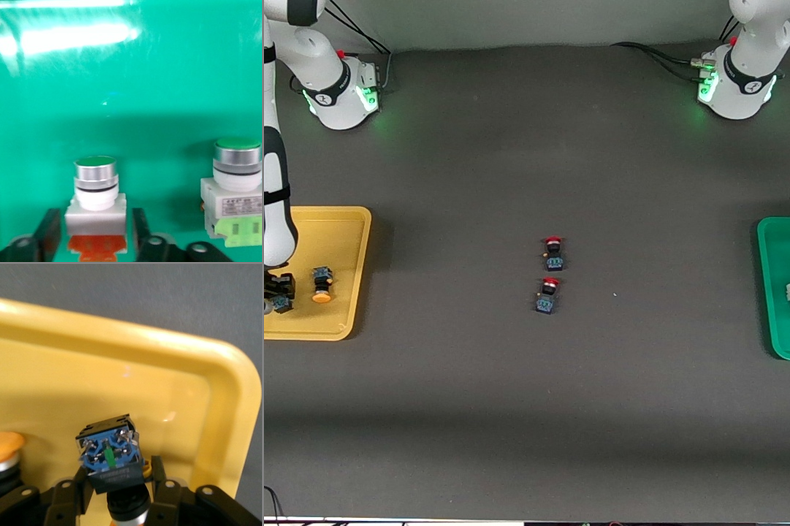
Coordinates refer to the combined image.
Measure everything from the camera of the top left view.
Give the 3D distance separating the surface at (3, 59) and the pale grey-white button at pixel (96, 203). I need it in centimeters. Looks like 10.8 centimeters.
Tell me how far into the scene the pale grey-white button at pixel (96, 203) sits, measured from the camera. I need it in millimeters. It's 149 millimeters away.
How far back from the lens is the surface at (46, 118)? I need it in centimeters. About 16.0 centimeters from the camera.
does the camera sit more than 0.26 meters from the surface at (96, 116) no
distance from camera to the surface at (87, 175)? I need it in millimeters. That's 147 millimeters.
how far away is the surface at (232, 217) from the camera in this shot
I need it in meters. That's 0.149 meters.
